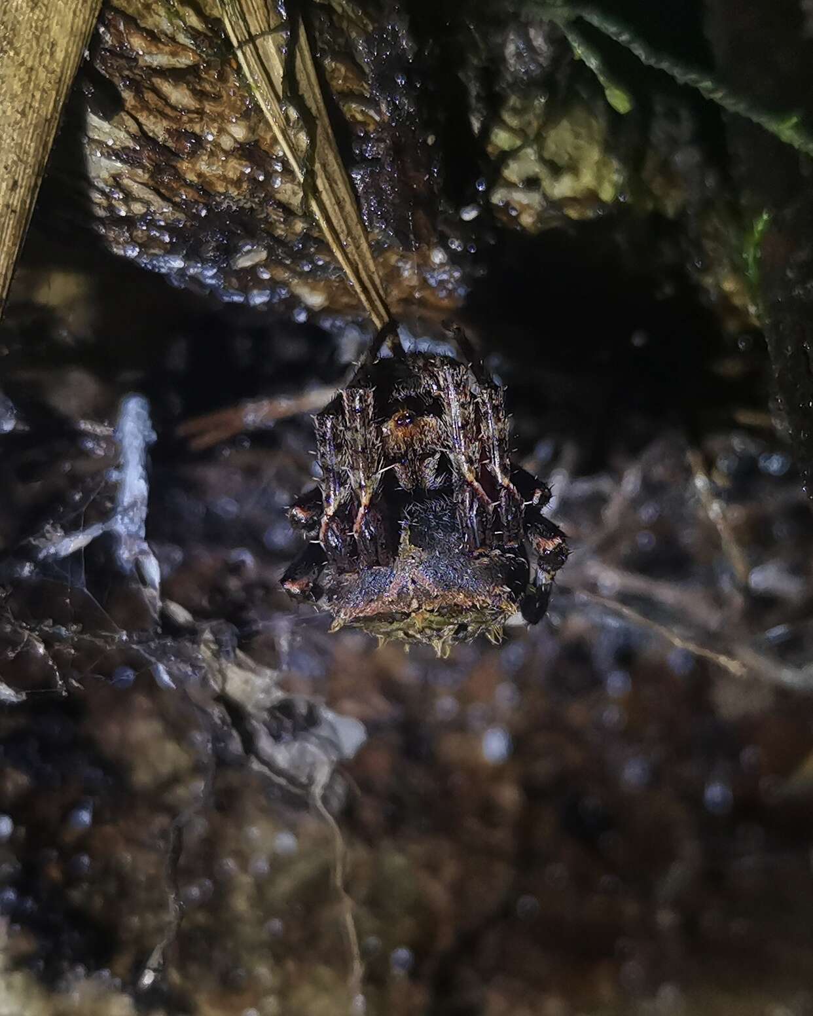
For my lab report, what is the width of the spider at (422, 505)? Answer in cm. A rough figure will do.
Something like 2 cm.

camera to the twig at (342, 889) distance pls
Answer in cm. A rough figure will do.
Estimated at 6 cm.

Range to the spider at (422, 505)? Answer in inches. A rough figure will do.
Depth: 2 in.

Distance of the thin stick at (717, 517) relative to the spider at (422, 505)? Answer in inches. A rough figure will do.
approx 1 in

